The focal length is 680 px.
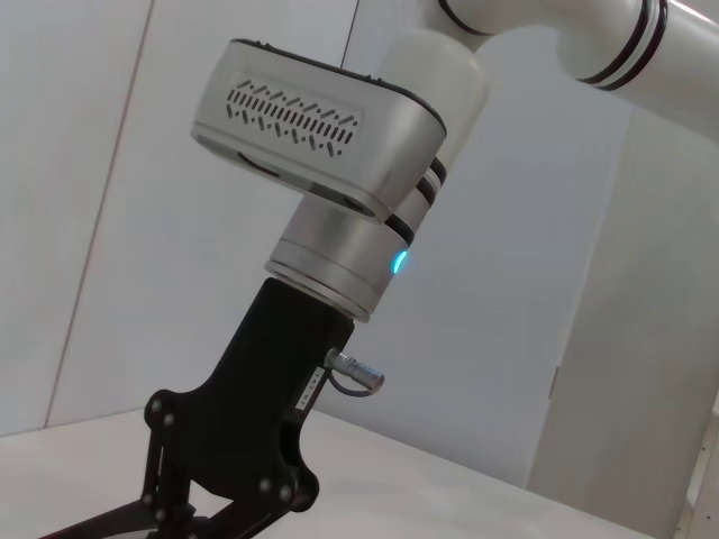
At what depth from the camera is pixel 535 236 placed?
0.905m

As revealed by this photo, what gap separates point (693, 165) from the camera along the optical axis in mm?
1710

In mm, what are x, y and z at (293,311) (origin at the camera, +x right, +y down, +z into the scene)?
(-25, 17, 298)

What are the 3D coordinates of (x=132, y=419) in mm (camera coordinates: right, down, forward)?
(-232, 155, 728)

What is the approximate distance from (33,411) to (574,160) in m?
0.690

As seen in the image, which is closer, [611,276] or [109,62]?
[109,62]

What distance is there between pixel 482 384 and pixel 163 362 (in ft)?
1.369

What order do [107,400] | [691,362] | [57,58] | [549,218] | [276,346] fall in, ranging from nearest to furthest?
[276,346]
[57,58]
[107,400]
[549,218]
[691,362]

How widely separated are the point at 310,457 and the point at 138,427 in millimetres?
187

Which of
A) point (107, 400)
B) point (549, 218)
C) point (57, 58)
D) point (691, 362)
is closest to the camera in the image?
point (57, 58)

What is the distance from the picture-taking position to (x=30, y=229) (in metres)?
0.553

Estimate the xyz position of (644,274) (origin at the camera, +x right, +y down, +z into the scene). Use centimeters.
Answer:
(72.8, 0.5, 172.0)

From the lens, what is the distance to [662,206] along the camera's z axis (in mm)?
1721

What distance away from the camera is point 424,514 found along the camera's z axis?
683 millimetres

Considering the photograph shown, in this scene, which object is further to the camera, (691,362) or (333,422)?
(691,362)

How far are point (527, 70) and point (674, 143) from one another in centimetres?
100.4

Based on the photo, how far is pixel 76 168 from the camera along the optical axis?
1.900ft

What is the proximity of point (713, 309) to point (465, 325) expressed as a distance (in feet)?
3.492

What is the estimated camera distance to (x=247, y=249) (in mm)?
880

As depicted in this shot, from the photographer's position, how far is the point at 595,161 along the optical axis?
2.904 feet

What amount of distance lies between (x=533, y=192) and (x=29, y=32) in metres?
0.625

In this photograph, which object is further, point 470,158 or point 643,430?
point 643,430

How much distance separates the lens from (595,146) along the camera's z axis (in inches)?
34.83
